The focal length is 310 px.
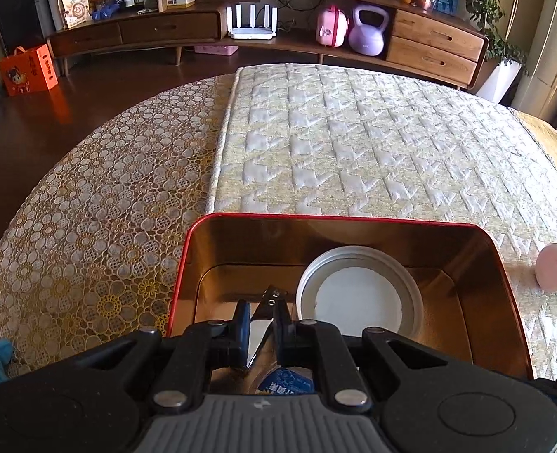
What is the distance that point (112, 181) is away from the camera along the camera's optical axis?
0.261 metres

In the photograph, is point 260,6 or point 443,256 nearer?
point 443,256

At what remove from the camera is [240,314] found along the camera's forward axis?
11.1 centimetres

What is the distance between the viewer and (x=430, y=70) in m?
1.296

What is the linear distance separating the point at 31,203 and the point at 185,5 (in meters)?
1.492

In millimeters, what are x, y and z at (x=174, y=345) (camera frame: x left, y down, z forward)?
(31, 36, 85)

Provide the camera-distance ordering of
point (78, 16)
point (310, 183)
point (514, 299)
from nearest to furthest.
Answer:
point (514, 299) < point (310, 183) < point (78, 16)

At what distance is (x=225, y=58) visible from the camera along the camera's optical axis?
60.95 inches

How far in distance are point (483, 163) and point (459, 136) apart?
5.1 centimetres

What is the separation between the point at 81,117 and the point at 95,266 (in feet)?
4.513

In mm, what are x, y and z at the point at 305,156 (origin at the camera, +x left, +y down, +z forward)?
(-25, -66, 288)

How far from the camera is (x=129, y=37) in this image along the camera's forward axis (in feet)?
4.287

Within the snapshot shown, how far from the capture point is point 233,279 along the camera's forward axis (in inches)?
7.62

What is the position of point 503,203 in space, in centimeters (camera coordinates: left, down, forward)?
(-24.7, -2.6, 27.3)

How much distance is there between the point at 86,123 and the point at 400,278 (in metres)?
1.456

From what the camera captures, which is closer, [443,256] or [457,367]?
[457,367]

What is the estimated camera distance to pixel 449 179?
11.24 inches

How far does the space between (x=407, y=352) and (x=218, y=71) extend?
1.627 m

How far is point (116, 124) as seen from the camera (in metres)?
0.322

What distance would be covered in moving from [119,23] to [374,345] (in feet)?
6.004

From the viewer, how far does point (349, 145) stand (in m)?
0.303

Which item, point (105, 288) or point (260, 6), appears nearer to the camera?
point (105, 288)

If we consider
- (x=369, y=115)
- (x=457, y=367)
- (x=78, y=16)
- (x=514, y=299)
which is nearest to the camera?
(x=457, y=367)
